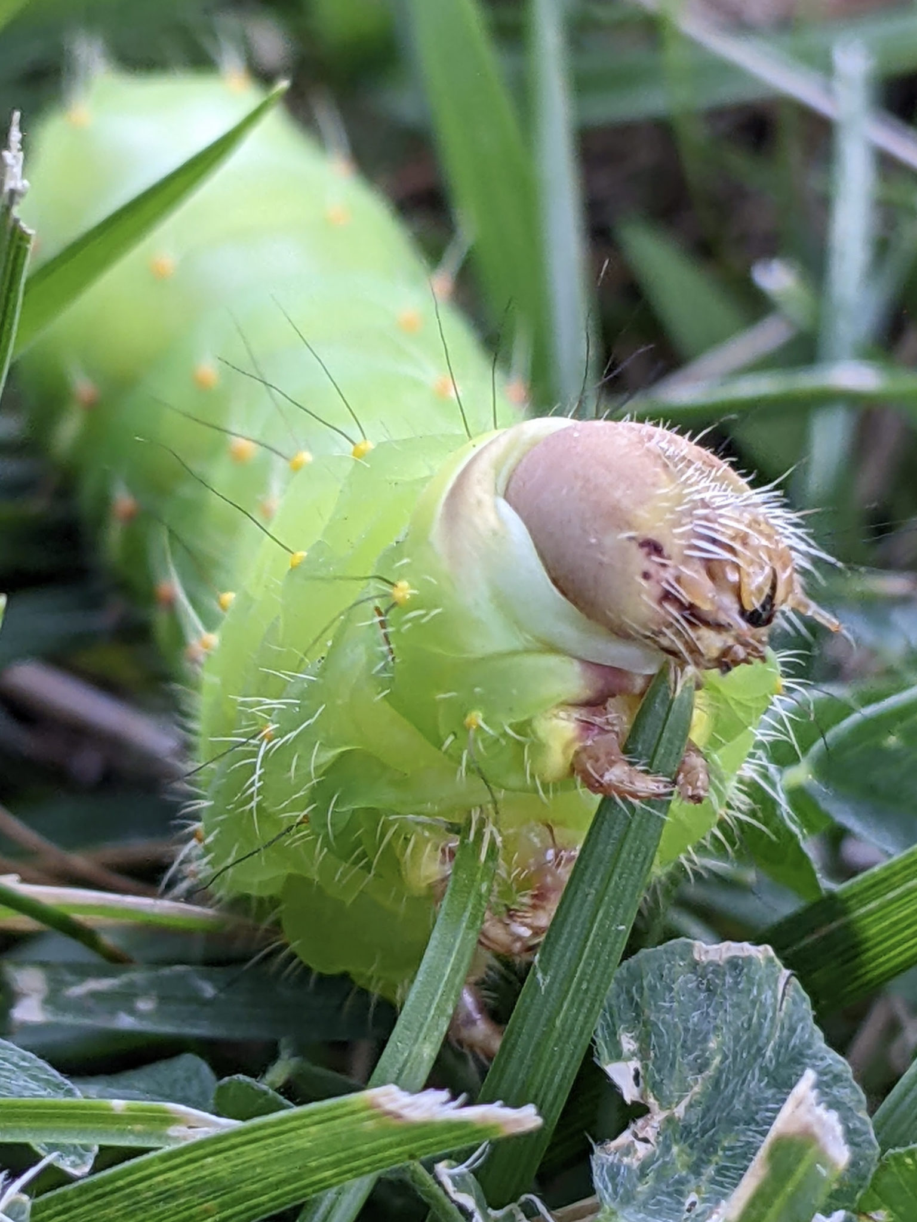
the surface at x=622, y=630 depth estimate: 4 cm
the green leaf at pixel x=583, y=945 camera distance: 5 cm
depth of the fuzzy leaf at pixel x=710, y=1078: 5 cm
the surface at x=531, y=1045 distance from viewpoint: 5 cm
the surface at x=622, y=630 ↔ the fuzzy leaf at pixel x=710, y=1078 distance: 1 cm
